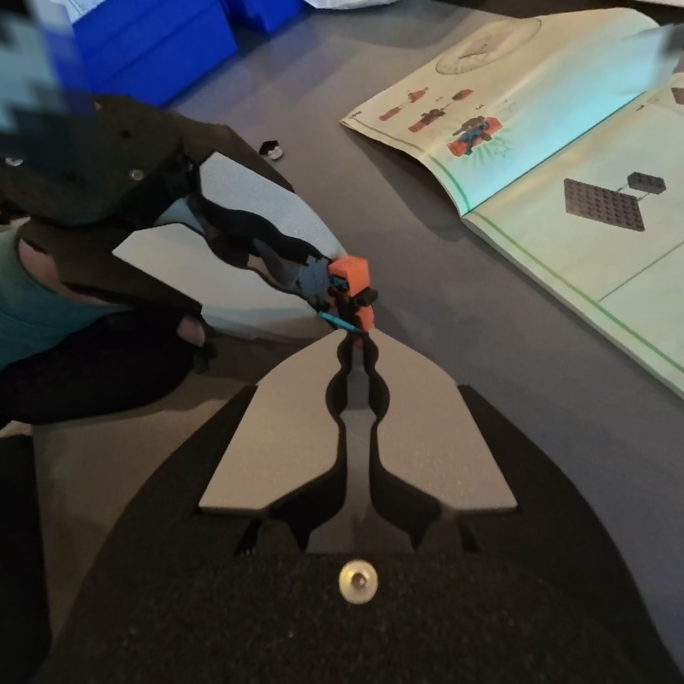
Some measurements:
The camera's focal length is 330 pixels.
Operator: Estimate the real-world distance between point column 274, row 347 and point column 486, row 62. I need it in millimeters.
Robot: Roughly 287 millimeters.
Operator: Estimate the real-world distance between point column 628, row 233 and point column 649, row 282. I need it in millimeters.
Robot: Roughly 35 millimeters.
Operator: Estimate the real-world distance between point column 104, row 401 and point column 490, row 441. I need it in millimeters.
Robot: Roughly 264 millimeters.
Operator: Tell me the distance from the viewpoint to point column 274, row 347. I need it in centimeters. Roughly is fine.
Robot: Point column 274, row 347 sits about 23 centimeters away.
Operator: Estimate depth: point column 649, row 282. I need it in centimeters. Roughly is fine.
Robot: Its depth is about 16 centimeters.
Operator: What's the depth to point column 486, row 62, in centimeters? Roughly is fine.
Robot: Looks like 27 centimeters.
